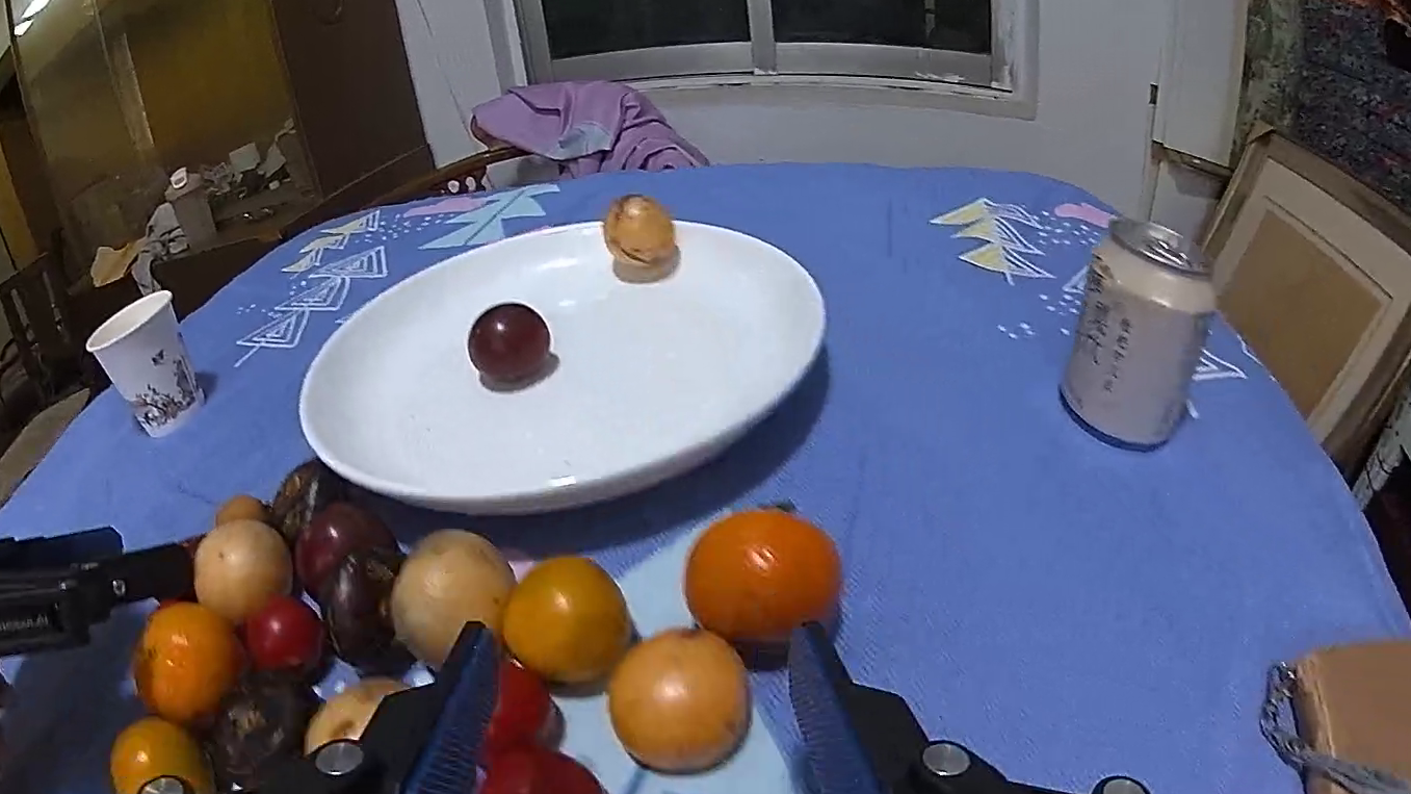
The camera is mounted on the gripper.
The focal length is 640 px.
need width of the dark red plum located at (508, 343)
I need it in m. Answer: 0.041 metres.
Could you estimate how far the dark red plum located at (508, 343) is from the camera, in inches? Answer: 11.8 inches.
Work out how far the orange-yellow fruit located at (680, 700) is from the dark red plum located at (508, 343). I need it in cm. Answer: 20.1 centimetres.
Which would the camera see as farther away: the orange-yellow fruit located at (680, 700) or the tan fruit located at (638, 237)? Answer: The tan fruit.
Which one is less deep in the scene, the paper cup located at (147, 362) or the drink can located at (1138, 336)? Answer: The drink can.
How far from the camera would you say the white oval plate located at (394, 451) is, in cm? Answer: 27.6 centimetres.
